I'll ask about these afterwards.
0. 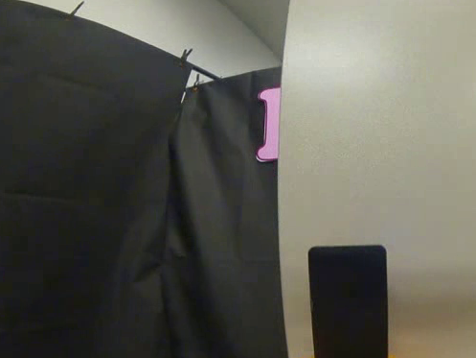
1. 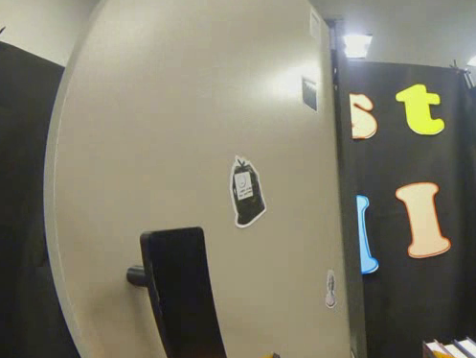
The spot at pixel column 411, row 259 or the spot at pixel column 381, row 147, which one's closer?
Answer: The spot at pixel column 411, row 259
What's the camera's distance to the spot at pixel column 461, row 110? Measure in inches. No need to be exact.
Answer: Around 45 inches
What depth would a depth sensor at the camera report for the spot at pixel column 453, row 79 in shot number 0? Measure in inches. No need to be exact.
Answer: Around 6 inches
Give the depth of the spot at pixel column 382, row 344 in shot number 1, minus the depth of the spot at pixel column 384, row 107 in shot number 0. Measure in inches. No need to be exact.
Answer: 31 inches
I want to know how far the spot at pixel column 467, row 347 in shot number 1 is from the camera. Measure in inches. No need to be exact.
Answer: Around 17 inches
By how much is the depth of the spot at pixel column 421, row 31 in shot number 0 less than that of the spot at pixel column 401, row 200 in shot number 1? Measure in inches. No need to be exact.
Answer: 36 inches
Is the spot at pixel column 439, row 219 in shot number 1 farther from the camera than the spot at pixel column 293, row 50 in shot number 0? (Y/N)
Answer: Y
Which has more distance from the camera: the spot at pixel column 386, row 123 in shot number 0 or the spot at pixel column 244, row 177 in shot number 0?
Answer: The spot at pixel column 244, row 177 in shot number 0
